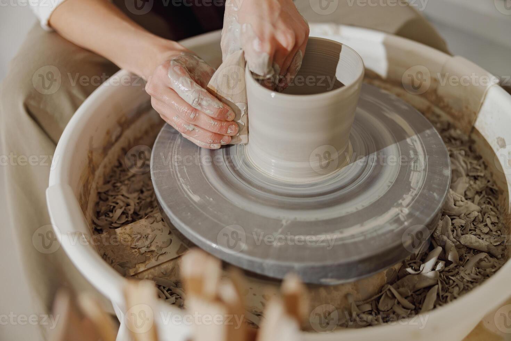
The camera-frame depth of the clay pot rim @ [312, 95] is 49 cm.
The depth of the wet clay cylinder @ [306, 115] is 50 cm.
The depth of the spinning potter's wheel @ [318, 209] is 53 cm.
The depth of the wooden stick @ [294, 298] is 41 cm.
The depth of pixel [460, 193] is 62 cm.
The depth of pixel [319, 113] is 50 cm.
